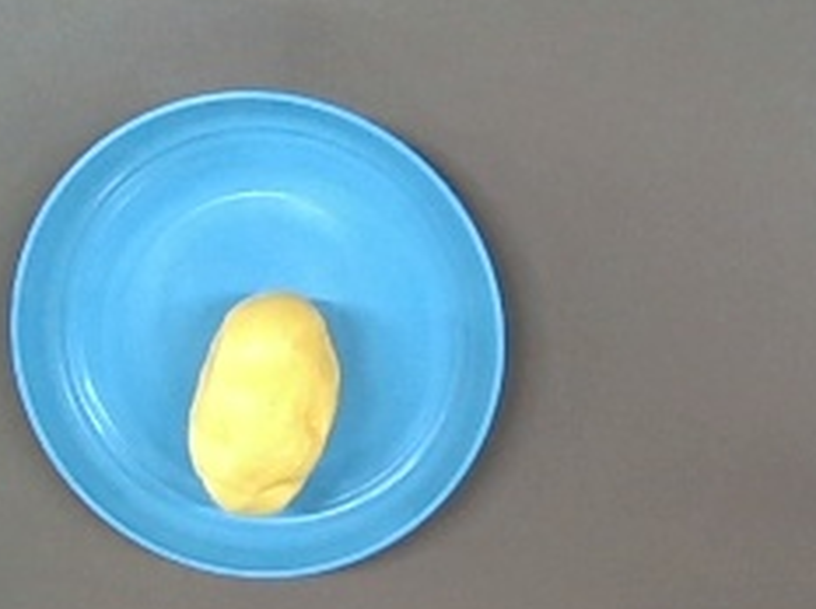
Prompt: how wide the potato is? In cm, please.
Response: Just about 5.4 cm.

Prompt: Estimate the real-world distance between the potato @ (264,407) and the plate @ (422,257). In cm, please.
Response: It's about 9.3 cm.

Prompt: Looking at this picture, how long is the potato? In cm, please.
Response: 9.0 cm or so.

